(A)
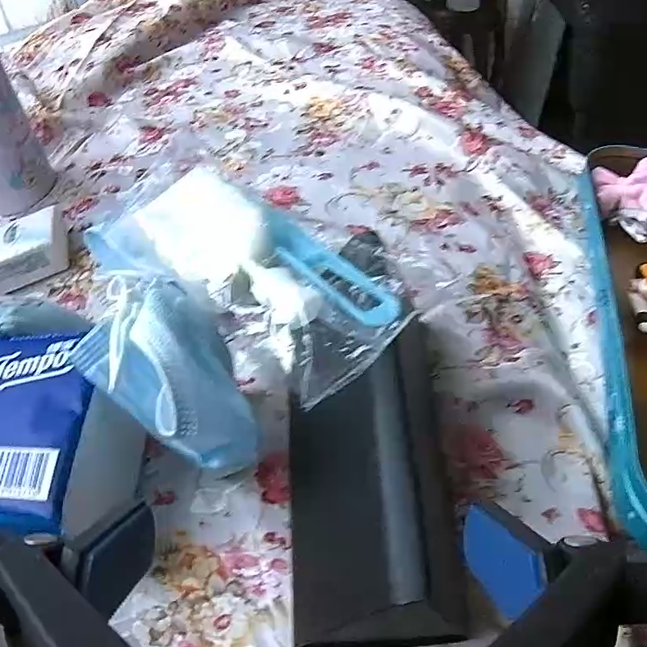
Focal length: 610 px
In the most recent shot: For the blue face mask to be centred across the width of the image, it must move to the right.
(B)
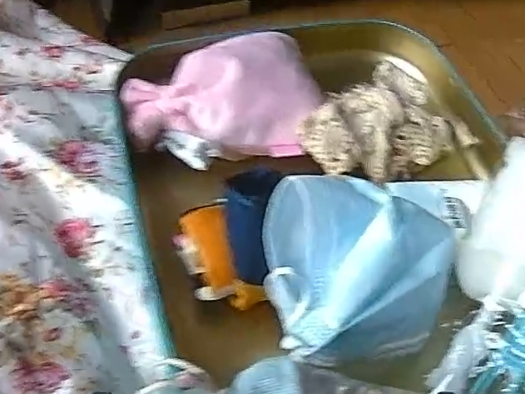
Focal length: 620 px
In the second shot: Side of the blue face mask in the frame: right.
